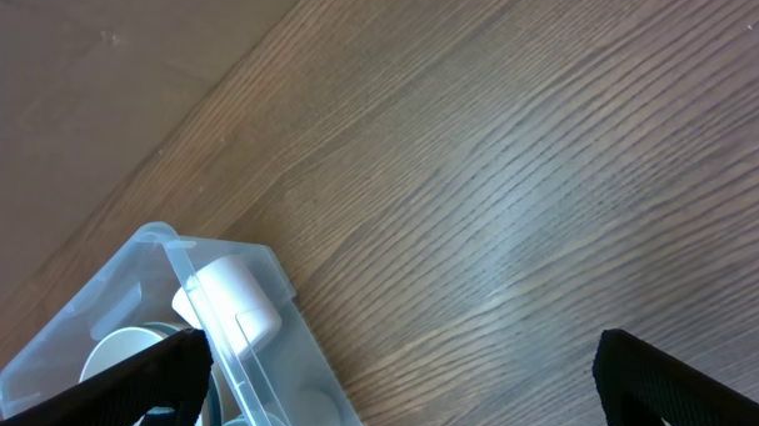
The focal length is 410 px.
How far in the gripper's pointing direction does the container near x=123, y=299 lie beyond the fingertips? I need it in cm.
24.0 cm
Is the container left or right of the robot hand?
Left
